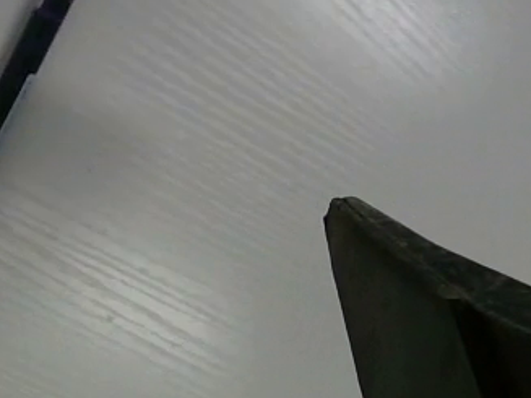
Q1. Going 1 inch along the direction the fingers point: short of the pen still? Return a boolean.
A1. True

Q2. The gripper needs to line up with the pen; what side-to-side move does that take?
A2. Left: 1.3 inches.

